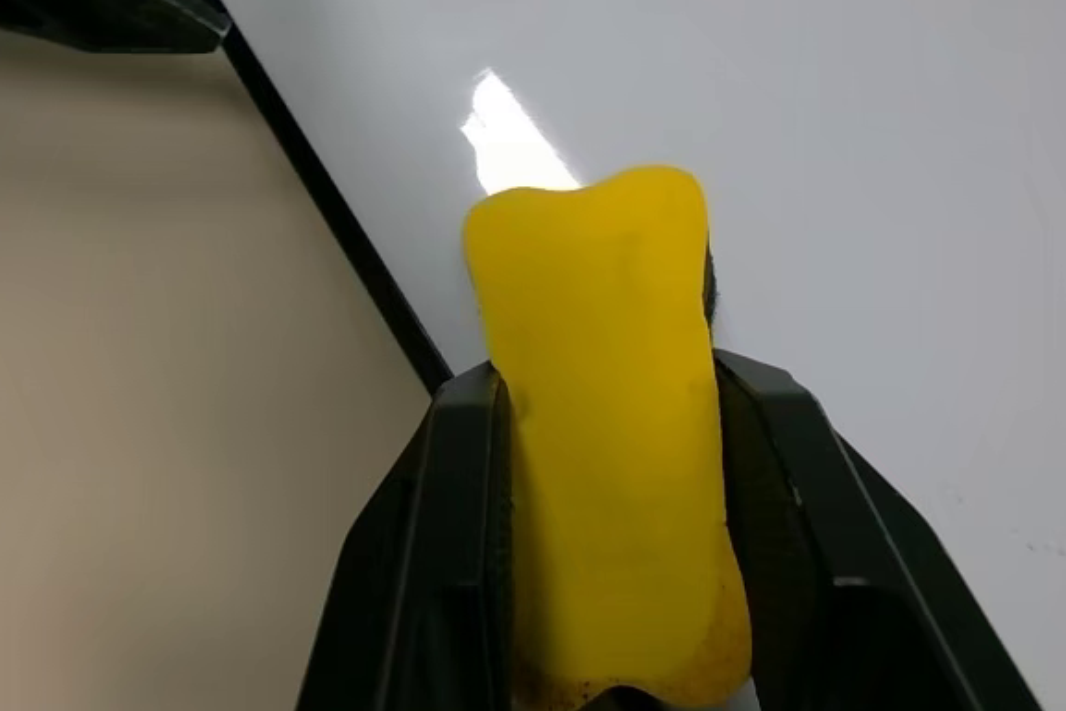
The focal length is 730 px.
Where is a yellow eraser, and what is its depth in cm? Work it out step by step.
Pixel: (588, 277)
Edges: (581, 191), (632, 684)
Size in pixels = √((632 - 581)² + (684 - 191)²) = 496 px
True size ≈ 6.1 cm
Depth = focal length × true size / size in pixels = 730 × 6.1 / 496 = 9.0 cm
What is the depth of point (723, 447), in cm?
8.7
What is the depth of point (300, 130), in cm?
12.0
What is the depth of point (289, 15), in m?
0.129
